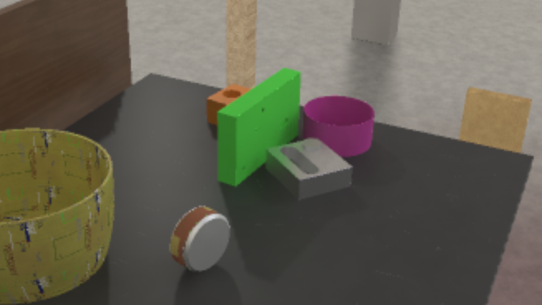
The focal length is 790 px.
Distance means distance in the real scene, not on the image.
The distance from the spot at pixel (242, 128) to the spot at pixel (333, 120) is 0.284m.
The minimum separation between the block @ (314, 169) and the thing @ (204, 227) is 0.181m.
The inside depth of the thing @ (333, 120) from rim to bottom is 0.055m.
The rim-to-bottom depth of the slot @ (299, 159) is 0.025m.
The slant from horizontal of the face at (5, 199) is 77°.
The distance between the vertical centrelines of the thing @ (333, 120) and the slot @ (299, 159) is 0.161m.
